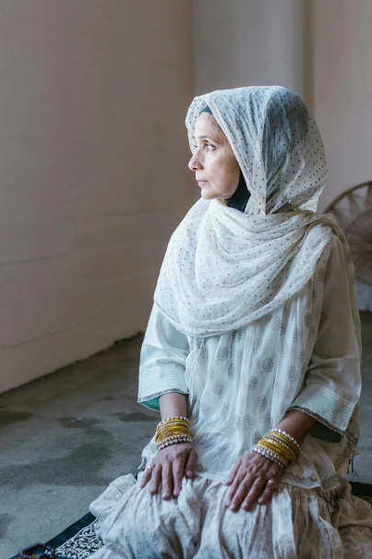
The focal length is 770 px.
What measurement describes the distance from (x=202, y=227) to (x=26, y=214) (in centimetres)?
205

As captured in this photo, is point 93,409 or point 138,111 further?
point 138,111

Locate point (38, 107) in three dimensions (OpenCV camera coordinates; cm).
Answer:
(-74, -86, 391)

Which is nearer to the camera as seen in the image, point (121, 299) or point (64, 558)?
point (64, 558)

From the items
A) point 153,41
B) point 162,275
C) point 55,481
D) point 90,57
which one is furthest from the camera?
point 153,41

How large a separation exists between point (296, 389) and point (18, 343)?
2.28m

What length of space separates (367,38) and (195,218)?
13.6 ft

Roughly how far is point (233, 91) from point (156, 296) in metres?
0.55

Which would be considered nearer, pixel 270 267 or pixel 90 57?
pixel 270 267

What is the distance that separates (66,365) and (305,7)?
3.31 metres

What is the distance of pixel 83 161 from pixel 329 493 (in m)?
2.93

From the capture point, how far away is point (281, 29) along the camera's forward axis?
5614 mm

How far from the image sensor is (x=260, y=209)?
1.86 meters

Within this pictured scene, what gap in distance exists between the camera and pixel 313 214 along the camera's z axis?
1.92 metres

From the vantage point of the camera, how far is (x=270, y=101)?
1.77 meters

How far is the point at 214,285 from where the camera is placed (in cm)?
189

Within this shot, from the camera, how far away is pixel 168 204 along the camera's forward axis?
5.45 meters

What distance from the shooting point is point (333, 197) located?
583 cm

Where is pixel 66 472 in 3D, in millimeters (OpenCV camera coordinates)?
(-397, 644, 2566)

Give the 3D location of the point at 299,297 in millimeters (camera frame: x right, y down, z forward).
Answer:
(266, 41, 1801)

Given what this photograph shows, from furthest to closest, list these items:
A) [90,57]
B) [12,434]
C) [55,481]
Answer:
[90,57]
[12,434]
[55,481]

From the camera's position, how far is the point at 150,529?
1710mm

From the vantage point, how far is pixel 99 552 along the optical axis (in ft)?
5.96
